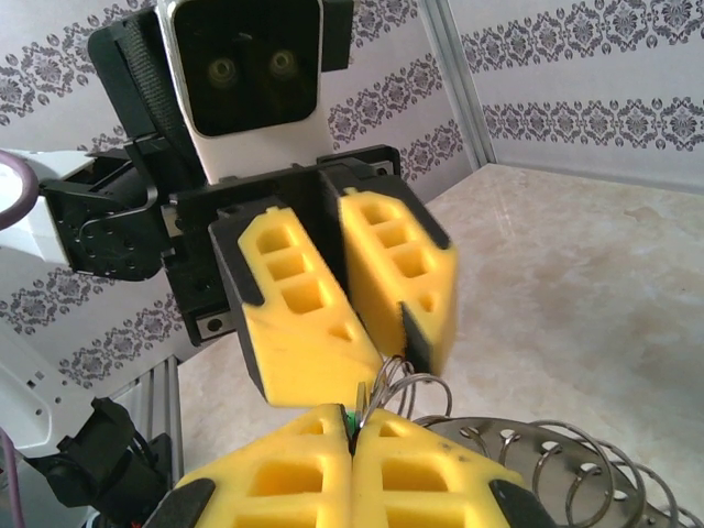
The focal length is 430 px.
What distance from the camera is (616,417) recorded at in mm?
352

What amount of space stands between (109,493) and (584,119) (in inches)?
31.27

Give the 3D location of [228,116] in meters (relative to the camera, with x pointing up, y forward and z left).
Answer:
(0.051, 0.144, 0.041)

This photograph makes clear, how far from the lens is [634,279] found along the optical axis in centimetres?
46.1

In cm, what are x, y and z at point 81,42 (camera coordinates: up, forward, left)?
(31.9, 60.4, 38.2)

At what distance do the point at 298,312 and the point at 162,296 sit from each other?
0.706 meters

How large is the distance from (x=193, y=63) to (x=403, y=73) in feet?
2.462

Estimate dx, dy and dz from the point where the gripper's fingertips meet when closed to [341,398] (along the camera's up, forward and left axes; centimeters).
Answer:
(0.2, 1.7, 0.3)

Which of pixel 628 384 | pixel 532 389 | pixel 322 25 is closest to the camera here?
pixel 322 25

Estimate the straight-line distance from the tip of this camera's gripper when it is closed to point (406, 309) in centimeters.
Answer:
3.5

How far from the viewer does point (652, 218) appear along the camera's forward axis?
52.5 cm

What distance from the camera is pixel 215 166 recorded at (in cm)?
15.5

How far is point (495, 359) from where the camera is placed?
0.458 m

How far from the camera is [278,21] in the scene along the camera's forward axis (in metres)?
0.128

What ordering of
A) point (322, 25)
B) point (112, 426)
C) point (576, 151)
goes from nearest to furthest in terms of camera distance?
point (322, 25)
point (112, 426)
point (576, 151)

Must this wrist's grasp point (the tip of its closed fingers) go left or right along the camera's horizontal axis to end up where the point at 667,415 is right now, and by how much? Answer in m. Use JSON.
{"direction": "right", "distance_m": 0.247}

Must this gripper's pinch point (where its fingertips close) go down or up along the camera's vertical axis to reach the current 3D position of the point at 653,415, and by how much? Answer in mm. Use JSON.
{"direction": "down", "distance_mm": 82}

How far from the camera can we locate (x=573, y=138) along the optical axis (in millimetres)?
691

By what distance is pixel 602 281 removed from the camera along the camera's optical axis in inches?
18.91

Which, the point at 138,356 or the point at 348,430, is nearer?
the point at 348,430

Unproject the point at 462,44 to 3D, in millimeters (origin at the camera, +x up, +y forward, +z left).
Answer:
(412, 790, -203)

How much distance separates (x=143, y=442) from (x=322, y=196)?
47.5cm

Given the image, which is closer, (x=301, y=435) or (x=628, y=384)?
(x=301, y=435)

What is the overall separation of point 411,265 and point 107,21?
697mm

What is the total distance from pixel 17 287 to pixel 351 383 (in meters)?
0.759

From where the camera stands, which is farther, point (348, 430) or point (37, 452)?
point (37, 452)

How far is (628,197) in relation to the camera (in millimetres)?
579
